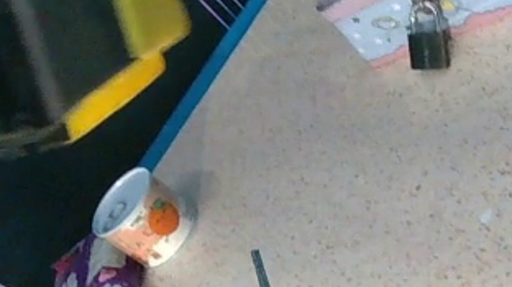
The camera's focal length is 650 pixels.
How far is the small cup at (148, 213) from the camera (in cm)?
57.5
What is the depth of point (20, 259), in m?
0.735
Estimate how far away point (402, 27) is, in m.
0.514
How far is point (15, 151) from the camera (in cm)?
24.5
